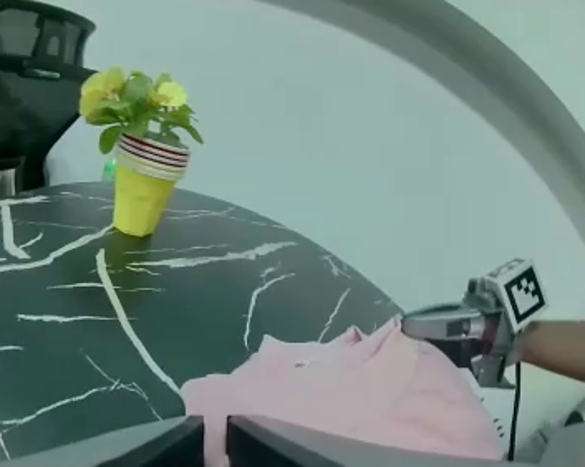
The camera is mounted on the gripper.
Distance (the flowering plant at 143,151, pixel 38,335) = 6.9 inches
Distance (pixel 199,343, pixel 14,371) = 5.0 inches
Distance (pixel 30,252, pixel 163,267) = 4.8 inches
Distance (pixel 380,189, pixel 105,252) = 32.4 inches
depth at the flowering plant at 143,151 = 7.8 inches
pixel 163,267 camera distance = 8.6 inches
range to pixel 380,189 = 33.7 inches
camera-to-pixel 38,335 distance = 3.5 inches
